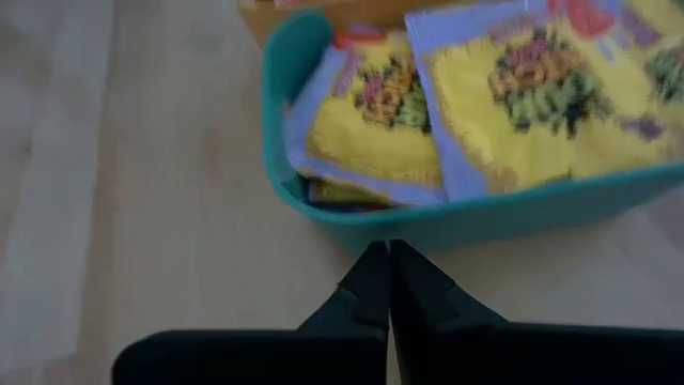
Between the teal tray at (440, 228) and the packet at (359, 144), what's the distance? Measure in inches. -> Roughly 1.5 inches.
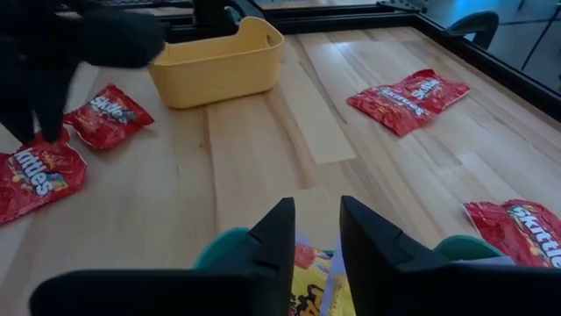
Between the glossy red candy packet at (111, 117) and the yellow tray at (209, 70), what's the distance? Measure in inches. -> Roughly 4.2 inches.
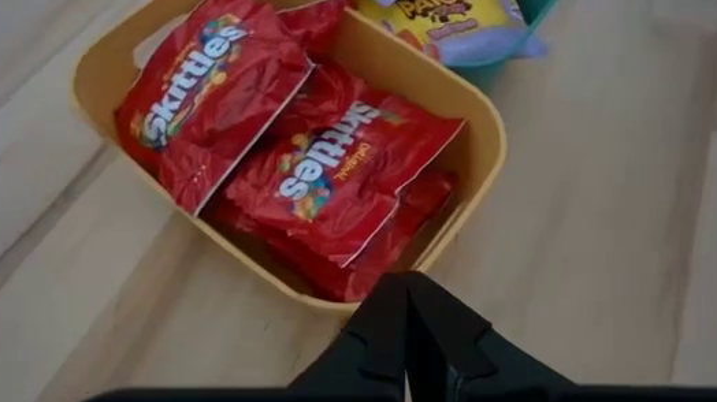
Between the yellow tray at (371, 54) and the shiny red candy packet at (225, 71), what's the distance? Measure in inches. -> Roughly 2.4 inches.
